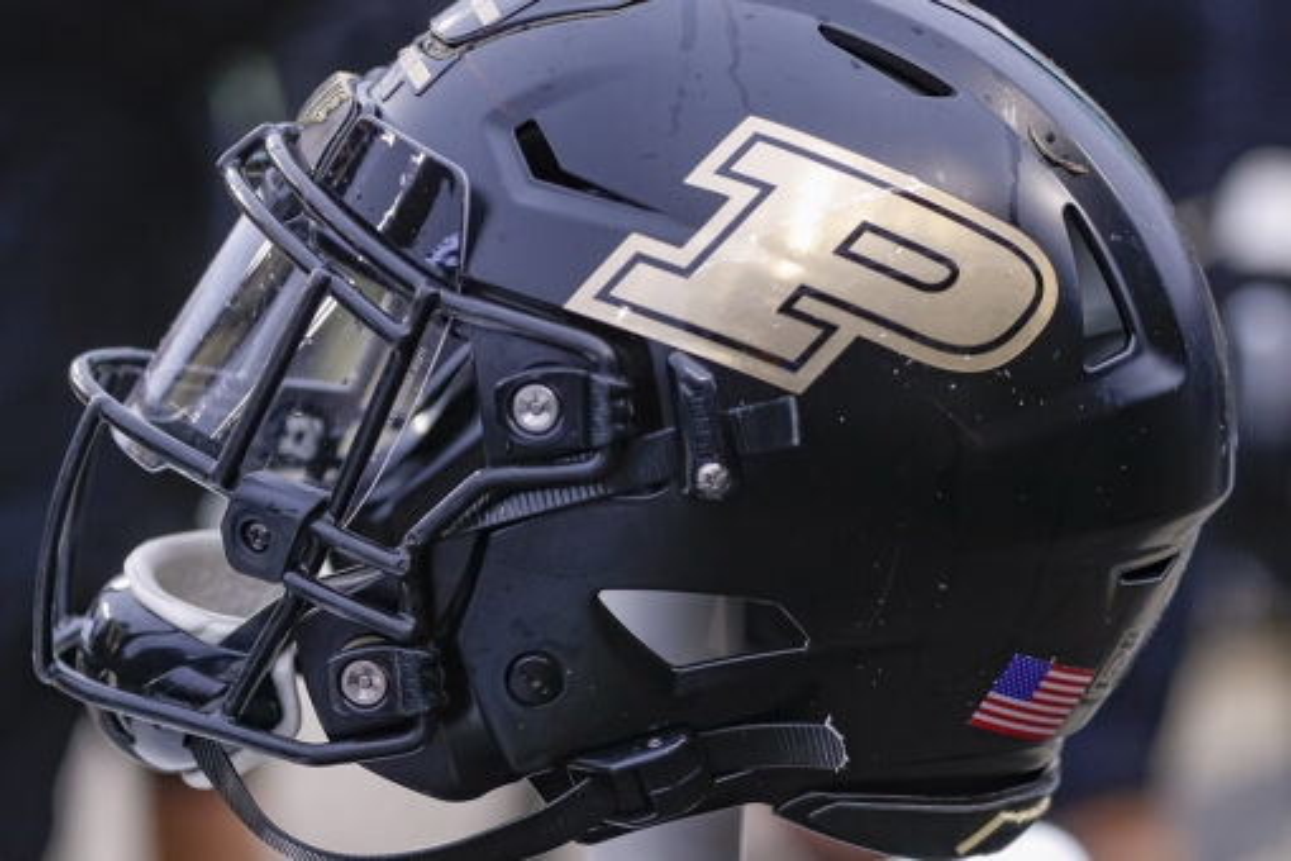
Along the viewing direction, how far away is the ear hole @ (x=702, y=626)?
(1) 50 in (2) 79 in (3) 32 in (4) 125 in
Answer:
(3) 32 in
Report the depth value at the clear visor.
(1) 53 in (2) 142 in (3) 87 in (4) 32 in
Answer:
(4) 32 in
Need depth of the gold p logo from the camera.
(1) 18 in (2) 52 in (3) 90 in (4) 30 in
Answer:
(4) 30 in
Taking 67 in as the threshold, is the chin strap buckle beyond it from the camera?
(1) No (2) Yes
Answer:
(1) No
